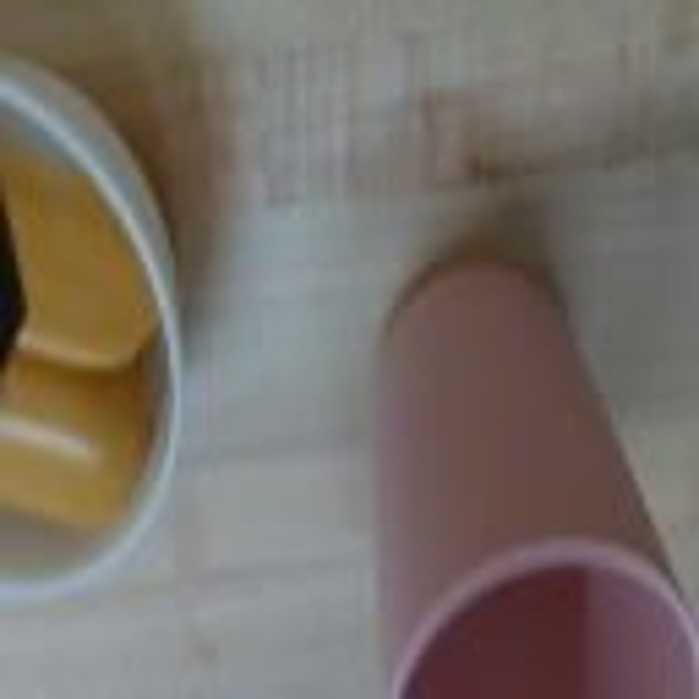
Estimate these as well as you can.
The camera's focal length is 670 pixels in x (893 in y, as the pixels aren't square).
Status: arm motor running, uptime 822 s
Prompt: From the camera, how far is the pink cup located at (521, 494)? Use a full sentence.
Response: The depth of the pink cup located at (521, 494) is 0.144 m.

Prompt: Now determine: pixel (406, 232) or pixel (111, 314), which is farther from the camera? Use a full sentence.
Response: Seen from the camera, of pixel (406, 232) and pixel (111, 314) the further one is pixel (406, 232).

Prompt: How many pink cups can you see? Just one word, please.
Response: One

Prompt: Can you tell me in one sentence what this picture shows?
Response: A pink cup and a pale bowl holding yellow-orange objects sit on a light wooden surface, seen from above.

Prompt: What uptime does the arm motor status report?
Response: The reported uptime is 822 s.

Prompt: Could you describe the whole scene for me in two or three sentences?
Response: The camera looks down at a light wooden surface with visible grain. A tall pink cup stands on the right, its open top cut off by the bottom of the picture. On the left, partly out of view, is a whitish bowl with smooth yellow-orange objects and something dark inside.

Prompt: Give me the difference in range between pixel (647, 297) and pixel (679, 630), the first being farther. Use a full sentence.
Response: Along the optical axis, pixel (647, 297) is offset behind pixel (679, 630) by 0.069 m.

Prompt: How far do you reckon pixel (679, 630) is from the pink cup located at (521, 494)? Use a full sentence.
Response: Pixel (679, 630) and the pink cup located at (521, 494) sit about 0.044 m from each other.

